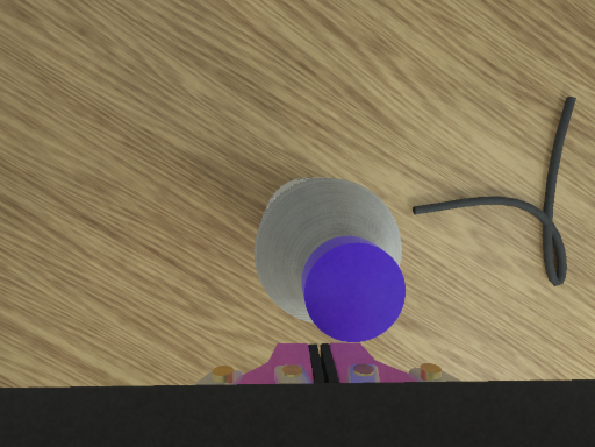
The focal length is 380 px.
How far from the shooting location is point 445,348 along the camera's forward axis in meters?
0.324

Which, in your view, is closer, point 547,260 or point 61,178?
point 61,178

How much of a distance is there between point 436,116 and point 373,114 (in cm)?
5.1

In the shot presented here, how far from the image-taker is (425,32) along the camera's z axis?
0.955ft

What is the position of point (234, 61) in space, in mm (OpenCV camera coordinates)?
(-48, -123, 287)

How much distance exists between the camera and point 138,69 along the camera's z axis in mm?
284

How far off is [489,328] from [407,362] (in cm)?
7.7

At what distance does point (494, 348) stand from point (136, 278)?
0.308 metres

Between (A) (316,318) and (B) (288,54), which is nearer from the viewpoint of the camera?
(A) (316,318)

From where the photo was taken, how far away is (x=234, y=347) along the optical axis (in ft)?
1.031

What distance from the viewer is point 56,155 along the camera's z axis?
0.289 metres

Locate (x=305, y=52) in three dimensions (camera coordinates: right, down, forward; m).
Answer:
(0.006, -0.130, 0.288)

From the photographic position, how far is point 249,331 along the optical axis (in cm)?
31.3

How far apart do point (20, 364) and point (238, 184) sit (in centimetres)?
23.1

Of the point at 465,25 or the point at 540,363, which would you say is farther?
the point at 540,363

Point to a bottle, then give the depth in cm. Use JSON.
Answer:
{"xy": [338, 269], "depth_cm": 10.9}

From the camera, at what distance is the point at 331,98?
0.963 feet

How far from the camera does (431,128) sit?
0.985 feet
